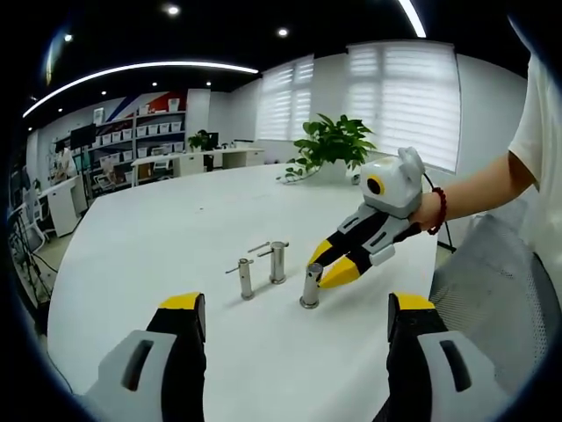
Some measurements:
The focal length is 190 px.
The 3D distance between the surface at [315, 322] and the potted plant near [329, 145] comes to 79 cm.
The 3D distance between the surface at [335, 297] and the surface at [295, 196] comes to 48 cm.
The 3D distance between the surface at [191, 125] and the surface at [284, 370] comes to 559 cm.
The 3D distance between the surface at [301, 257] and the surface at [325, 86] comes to 320 cm.
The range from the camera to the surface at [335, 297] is 25 cm.
